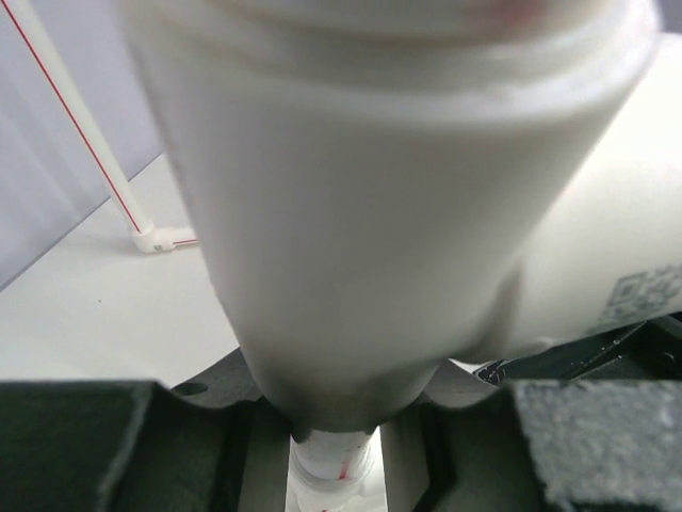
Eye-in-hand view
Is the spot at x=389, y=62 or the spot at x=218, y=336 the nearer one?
spot at x=389, y=62

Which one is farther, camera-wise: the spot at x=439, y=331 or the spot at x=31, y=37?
spot at x=31, y=37

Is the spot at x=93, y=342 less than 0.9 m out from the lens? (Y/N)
Y.

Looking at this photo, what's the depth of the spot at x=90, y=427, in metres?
0.032

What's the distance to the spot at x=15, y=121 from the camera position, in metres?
0.490

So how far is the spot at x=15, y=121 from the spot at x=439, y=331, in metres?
0.612

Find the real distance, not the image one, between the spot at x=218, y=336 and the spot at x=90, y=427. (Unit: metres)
0.514

